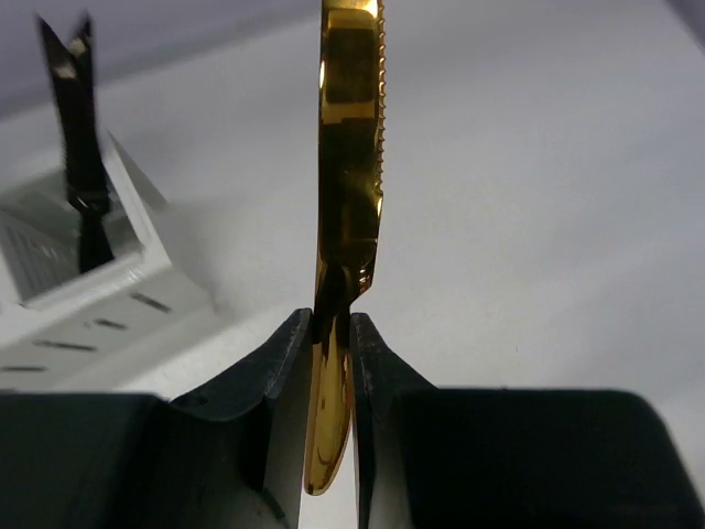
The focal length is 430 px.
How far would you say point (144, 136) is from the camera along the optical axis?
419 millimetres

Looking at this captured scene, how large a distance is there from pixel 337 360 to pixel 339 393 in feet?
0.037

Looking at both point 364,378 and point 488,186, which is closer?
point 364,378

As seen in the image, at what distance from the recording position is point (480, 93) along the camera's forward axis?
460 mm

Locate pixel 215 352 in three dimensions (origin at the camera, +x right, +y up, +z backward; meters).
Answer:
(-0.116, -0.070, -0.373)

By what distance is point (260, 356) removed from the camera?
99mm

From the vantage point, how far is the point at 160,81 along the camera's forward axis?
43.6cm

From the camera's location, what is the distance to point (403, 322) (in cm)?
39.2

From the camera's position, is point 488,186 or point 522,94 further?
point 522,94

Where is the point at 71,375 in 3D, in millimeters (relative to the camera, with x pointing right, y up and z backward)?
(-229, -86, -352)

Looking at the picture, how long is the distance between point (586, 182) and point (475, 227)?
0.441ft

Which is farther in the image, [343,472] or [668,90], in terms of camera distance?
[668,90]

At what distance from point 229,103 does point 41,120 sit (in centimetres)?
18.3

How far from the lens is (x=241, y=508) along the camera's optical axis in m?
0.064

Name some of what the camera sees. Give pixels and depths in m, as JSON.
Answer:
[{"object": "white caddy", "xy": [110, 284], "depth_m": 0.253}, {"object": "knife", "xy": [350, 165], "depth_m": 0.114}]

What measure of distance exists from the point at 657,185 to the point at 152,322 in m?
0.510

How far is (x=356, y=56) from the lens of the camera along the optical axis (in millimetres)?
107

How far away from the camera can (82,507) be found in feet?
0.096
